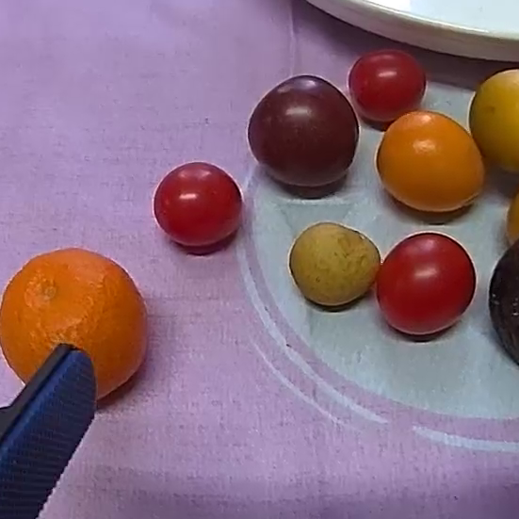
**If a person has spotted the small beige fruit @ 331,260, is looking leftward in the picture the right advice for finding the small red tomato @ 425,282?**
No.

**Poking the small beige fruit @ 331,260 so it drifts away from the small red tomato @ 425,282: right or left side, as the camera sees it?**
Right.

